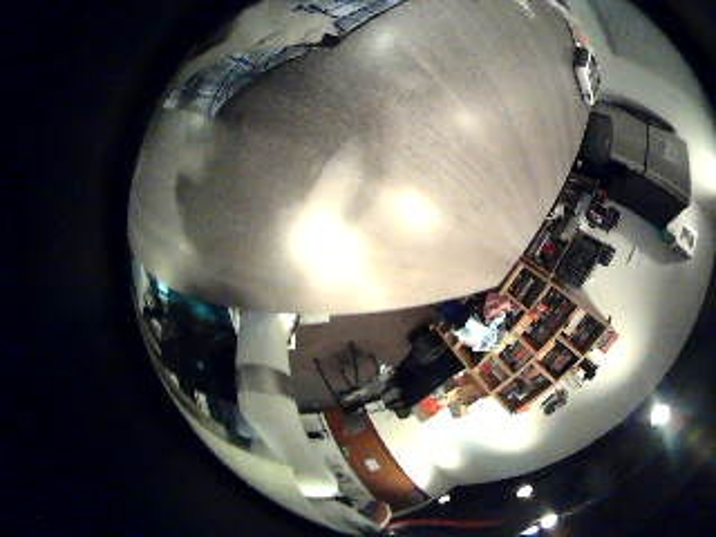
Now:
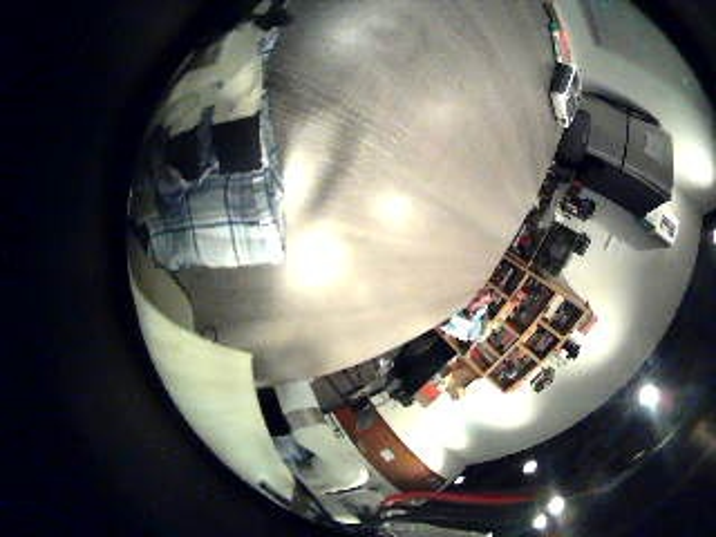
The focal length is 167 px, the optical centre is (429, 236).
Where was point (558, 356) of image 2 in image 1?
[574, 377]
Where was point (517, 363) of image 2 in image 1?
[529, 383]
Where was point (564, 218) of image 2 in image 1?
[589, 227]
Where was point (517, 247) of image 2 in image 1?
[540, 256]
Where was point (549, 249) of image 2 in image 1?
[572, 260]
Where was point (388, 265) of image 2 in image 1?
[438, 126]
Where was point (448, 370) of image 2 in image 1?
[453, 385]
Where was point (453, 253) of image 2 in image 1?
[500, 171]
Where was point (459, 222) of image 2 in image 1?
[508, 130]
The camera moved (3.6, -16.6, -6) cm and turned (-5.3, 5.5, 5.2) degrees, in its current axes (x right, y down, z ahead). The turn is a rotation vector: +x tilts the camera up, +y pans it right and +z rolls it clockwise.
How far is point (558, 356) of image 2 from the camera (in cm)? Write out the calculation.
Match in image 1: (574, 377)
Lens distortion: too large to triangulate
Depth by eye ~ 133.1 cm
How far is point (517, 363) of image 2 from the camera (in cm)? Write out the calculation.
Match in image 1: (529, 383)
Lens distortion: too large to triangulate
Depth by eye ~ 163.6 cm
